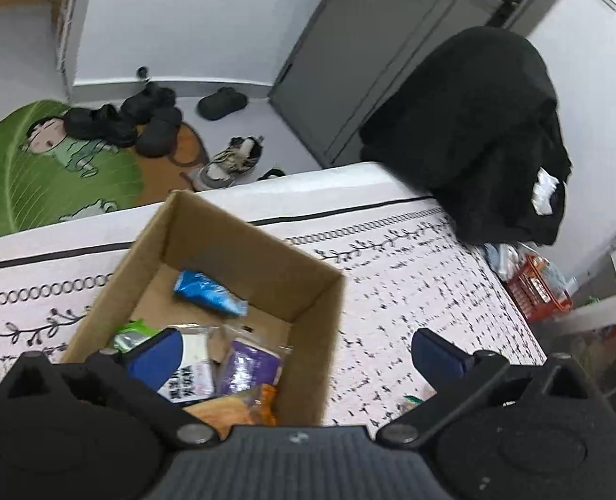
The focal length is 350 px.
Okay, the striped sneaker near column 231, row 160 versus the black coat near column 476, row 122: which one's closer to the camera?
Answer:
black coat
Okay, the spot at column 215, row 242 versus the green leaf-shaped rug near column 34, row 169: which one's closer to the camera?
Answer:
spot at column 215, row 242
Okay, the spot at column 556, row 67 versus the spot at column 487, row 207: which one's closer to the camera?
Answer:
spot at column 487, row 207
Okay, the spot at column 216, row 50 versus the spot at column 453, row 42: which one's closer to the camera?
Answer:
spot at column 453, row 42
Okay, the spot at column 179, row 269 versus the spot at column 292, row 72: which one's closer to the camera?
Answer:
spot at column 179, row 269
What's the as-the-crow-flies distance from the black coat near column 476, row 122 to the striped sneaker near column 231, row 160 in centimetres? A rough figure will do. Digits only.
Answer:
72
